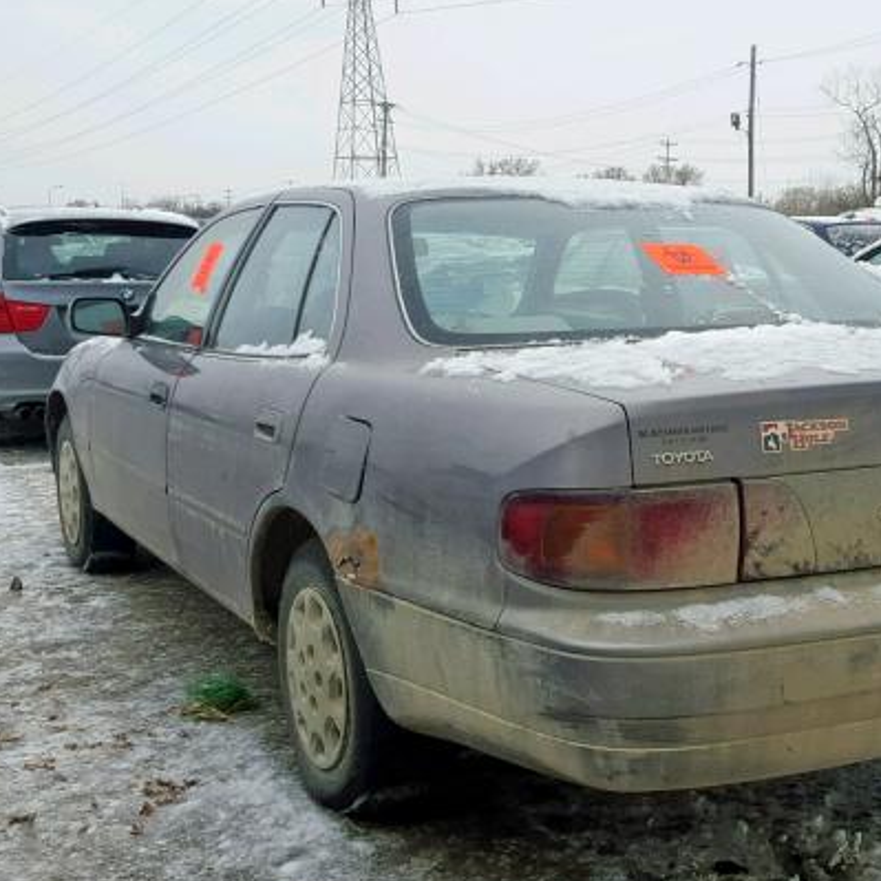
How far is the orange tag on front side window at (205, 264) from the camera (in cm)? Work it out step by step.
Endpoints: (220, 243), (194, 292)
Physical span ≈ 19.0 cm
Span in pixels = sqrt((220 - 194)^2 + (292 - 243)^2) = 55 px
Focal length ≈ 1270 px
Distance from the camera = focal length * physical span / span in pixels = 1270 * 19.0 / 55 = 438.7 cm
